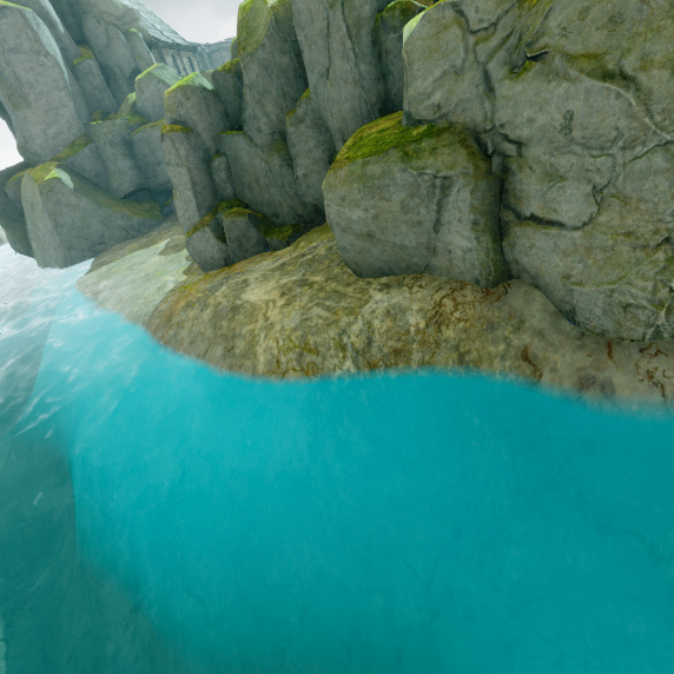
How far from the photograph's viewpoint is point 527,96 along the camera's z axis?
5.51m

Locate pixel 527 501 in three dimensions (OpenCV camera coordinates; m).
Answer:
(3.12, 2.68, 6.28)

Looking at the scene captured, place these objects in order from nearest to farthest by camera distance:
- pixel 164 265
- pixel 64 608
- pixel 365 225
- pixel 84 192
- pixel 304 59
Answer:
pixel 365 225 < pixel 304 59 < pixel 64 608 < pixel 164 265 < pixel 84 192

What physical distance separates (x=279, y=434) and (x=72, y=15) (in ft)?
119

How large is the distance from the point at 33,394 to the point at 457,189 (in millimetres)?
21271

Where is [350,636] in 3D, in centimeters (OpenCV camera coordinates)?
(25, 548, 712)

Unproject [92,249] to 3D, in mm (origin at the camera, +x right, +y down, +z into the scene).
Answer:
(-16044, -5806, 24586)

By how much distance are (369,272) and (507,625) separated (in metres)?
6.67

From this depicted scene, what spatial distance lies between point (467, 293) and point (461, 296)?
0.38ft

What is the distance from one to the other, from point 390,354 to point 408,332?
0.55 meters

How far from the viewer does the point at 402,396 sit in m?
7.36

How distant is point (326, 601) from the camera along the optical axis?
7.30 m

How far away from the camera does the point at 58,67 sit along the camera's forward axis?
77.1ft

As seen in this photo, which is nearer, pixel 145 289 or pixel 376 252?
pixel 376 252

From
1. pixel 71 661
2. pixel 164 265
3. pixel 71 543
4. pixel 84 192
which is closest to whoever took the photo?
pixel 71 661

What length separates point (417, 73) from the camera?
21.6ft

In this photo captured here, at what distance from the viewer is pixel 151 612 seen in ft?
29.2

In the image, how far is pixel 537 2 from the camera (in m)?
5.07

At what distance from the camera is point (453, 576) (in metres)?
6.59

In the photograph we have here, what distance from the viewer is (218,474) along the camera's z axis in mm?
8538

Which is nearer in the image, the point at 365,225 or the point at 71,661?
the point at 365,225

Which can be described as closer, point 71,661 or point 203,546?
point 203,546

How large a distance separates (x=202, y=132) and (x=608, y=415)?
43.8 ft
